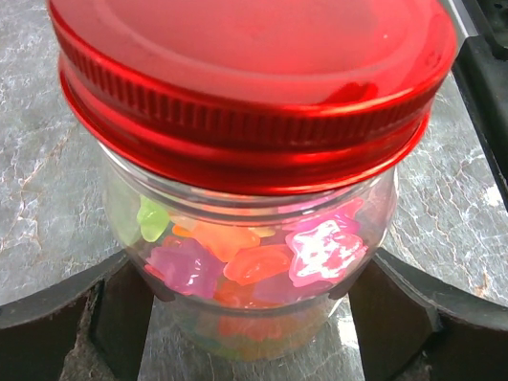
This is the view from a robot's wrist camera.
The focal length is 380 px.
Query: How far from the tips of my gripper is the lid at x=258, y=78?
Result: The gap is 0.109 m.
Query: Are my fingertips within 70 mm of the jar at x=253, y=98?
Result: No.
